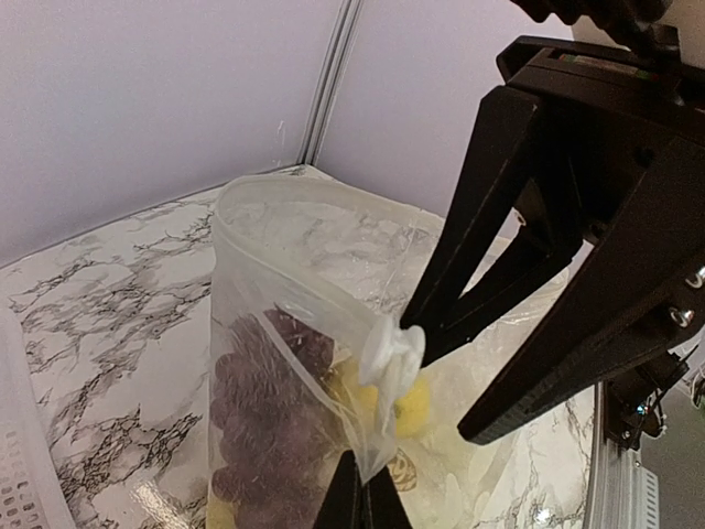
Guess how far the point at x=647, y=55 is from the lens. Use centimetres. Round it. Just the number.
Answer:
6
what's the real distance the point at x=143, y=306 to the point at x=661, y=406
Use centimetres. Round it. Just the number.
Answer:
80
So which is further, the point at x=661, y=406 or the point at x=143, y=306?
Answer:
point at x=661, y=406
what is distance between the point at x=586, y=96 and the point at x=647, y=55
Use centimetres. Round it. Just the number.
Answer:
2
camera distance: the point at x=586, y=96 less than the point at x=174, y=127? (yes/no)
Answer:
yes
